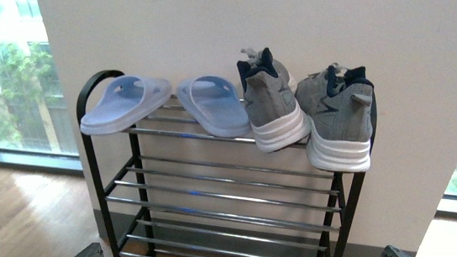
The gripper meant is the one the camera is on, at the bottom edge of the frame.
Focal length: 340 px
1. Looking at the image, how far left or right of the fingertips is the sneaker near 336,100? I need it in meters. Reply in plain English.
Relative to the jaws, the side-to-side position of the sneaker near 336,100 is 0.140 meters right.
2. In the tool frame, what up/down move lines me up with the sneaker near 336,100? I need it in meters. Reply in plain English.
The up/down move of the end effector in its own frame that lines it up with the sneaker near 336,100 is 0.051 meters down.
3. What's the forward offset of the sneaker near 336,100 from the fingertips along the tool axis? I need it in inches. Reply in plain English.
The remaining forward travel before the fingers are even with the sneaker near 336,100 is 12.9 inches.
